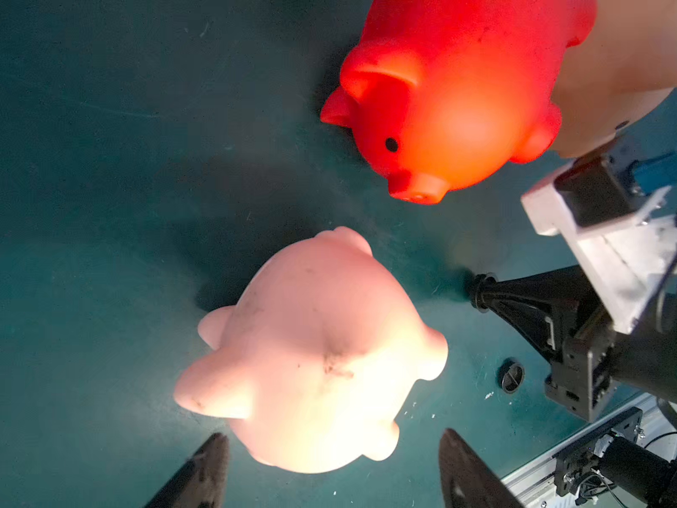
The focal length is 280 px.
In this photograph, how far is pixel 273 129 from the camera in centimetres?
18.2

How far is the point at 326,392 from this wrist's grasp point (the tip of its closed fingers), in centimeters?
1.5

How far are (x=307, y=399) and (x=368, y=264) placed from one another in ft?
0.186

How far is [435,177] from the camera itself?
14.9cm

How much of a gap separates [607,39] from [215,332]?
0.829ft

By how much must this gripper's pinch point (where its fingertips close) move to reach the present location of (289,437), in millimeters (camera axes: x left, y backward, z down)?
(17, -16, 14)

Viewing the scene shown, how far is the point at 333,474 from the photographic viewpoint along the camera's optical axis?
0.248 meters

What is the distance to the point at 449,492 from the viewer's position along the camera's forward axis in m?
0.082

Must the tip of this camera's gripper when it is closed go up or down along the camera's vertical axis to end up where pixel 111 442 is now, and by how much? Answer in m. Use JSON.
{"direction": "down", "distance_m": 0.059}

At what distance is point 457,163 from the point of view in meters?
0.140

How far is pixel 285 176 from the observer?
0.622 feet

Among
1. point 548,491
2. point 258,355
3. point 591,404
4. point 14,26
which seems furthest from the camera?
point 548,491

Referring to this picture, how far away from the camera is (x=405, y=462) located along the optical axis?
282mm

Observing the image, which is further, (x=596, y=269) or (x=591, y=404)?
(x=591, y=404)

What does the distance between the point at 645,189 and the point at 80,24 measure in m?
0.284

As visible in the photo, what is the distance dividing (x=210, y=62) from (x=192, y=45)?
1.1 cm

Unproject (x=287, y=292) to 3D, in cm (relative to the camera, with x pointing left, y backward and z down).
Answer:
(2.1, -11.5, 1.5)

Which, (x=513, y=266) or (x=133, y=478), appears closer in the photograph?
(x=133, y=478)

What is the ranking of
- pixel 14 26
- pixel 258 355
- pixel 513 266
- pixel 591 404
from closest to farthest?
pixel 258 355 → pixel 14 26 → pixel 591 404 → pixel 513 266

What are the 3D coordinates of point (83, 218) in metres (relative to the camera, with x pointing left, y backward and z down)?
(0.138, -0.151, -0.018)

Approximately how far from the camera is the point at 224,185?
0.176 metres

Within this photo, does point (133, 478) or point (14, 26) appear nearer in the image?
point (14, 26)

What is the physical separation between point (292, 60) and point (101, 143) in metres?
0.117

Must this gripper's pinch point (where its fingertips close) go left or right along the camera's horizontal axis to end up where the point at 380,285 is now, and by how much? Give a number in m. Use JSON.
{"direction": "right", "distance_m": 0.020}

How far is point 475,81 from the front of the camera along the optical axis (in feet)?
0.404

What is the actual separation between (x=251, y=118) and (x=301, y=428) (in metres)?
0.161

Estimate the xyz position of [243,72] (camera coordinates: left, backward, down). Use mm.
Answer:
(57, -170, -100)
